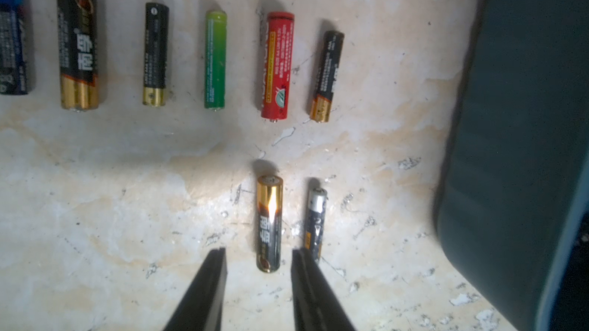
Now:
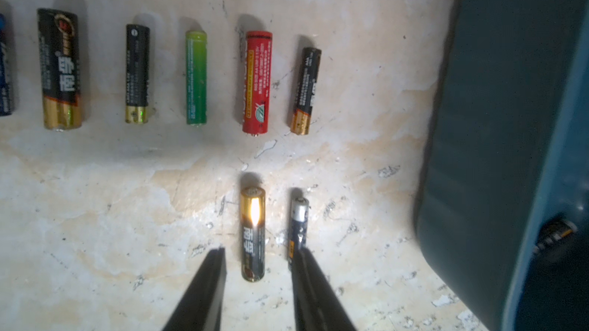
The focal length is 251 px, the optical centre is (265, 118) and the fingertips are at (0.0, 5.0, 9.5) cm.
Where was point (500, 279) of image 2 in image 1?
[533, 279]
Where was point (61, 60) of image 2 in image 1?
[80, 37]
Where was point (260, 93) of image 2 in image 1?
[281, 77]
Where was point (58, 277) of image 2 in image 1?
[72, 262]
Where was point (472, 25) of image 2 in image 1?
[504, 9]
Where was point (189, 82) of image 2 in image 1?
[208, 64]
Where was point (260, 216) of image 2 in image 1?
[277, 205]
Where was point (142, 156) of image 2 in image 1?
[158, 140]
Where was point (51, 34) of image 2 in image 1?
[70, 10]
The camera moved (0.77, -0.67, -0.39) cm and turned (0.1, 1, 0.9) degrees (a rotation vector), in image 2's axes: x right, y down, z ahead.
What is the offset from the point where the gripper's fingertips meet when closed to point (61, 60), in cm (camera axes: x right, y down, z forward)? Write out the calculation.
In image 1: (80, 37)
Lens distortion: small, but non-square pixels can throw off triangulation
Depth ≈ 10.8 cm
Right of the camera ≈ -8.8 cm
Down from the camera ≈ -2.3 cm
From the fingertips = (right, down, depth) − fingertips = (-8.8, -2.3, 10.8) − (0.0, 5.0, 9.5) = (-8.8, -7.3, 1.3) cm
If I closed now, would that point be between the fingertips? no
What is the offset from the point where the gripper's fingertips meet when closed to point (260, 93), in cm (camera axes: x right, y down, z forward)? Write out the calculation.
In image 1: (281, 77)
Lens distortion: small, but non-square pixels can throw off triangulation
Depth ≈ 12.3 cm
Right of the camera = (x − centre x) × depth ÷ focal length = (260 − 265) × 12.3 ÷ 251 = -0.2 cm
Down from the camera = (y − centre y) × depth ÷ focal length = (93 − 118) × 12.3 ÷ 251 = -1.2 cm
From the fingertips = (right, down, depth) − fingertips = (-0.2, -1.2, 12.3) − (0.0, 5.0, 9.5) = (-0.2, -6.2, 2.8) cm
If I closed now, would that point be between the fingertips? no
